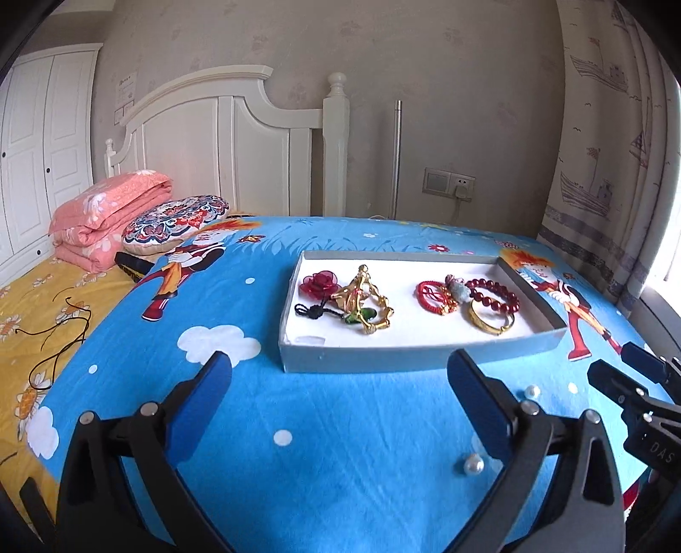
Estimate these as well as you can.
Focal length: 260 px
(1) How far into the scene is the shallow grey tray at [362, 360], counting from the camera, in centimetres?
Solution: 19.5 cm
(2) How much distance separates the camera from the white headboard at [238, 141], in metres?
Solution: 0.838 m
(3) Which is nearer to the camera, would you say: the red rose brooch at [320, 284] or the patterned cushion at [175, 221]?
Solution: the red rose brooch
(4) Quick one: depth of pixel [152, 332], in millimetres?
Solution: 228 mm
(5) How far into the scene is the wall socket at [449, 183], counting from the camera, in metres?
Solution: 0.781 m
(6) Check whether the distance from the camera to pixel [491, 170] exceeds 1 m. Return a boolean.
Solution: false
